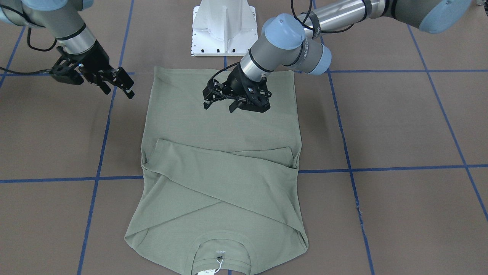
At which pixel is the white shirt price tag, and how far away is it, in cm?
(208, 271), 71.4 cm
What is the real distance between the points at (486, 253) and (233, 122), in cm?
85.5
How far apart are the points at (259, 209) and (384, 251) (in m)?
0.37
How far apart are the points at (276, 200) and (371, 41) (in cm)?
79.8
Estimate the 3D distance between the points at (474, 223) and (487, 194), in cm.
11.9
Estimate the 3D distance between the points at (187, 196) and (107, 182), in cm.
25.1
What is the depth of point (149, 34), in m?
1.06
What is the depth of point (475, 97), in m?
1.01
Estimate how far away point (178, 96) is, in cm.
94.1
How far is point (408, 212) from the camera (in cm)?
81.0
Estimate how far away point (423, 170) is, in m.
0.87
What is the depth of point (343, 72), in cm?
102.0
